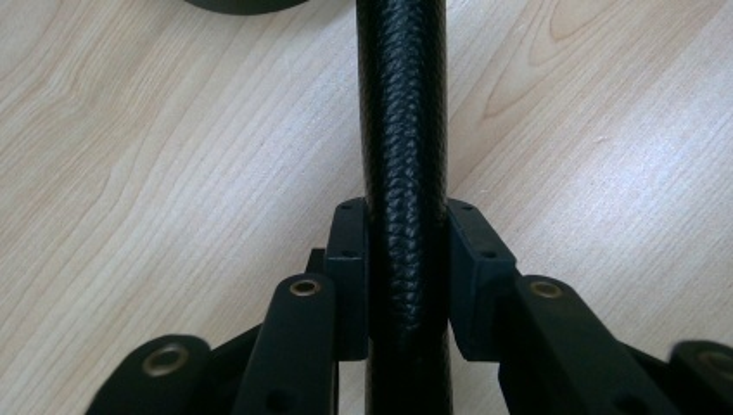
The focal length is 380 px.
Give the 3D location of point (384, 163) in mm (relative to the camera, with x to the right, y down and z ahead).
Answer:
(4, -11, 91)

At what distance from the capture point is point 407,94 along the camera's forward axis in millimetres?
89

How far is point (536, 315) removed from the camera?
64mm

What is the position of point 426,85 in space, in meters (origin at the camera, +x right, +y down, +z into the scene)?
(0.014, -0.029, 0.090)

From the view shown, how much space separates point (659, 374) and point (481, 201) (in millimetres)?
110

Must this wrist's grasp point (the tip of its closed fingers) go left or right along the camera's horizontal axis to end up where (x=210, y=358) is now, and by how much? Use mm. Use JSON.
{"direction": "left", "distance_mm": 35}

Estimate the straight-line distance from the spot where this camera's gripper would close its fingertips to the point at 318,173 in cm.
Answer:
7.5

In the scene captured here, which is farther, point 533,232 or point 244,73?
point 244,73

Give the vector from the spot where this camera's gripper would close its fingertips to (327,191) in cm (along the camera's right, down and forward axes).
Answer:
(-2.8, -1.5, 6.3)

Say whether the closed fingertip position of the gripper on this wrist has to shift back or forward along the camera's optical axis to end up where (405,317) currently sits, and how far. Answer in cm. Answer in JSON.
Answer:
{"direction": "back", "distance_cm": 2.6}

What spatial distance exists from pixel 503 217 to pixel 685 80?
96 millimetres

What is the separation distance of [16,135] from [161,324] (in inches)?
5.08

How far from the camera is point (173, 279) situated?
0.601ft

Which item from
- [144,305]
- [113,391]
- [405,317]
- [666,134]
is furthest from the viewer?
[144,305]

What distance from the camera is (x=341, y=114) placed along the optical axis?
0.178 meters

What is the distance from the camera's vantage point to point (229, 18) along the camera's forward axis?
0.614 feet

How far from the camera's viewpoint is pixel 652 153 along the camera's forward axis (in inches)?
6.29

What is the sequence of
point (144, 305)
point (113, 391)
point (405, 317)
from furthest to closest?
point (144, 305) → point (405, 317) → point (113, 391)

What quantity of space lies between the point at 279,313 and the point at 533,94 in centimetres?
15.2

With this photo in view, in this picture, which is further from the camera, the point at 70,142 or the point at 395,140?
the point at 70,142

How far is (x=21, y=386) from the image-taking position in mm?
190

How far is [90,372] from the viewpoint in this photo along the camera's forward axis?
0.186 m

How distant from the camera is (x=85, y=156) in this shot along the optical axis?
0.192m

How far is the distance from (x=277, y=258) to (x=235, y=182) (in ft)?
0.139

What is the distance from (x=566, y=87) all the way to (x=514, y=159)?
4.0 cm

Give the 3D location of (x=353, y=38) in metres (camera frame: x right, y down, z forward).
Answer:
(-0.006, -0.081, 0.179)

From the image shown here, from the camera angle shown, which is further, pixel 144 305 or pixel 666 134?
pixel 144 305
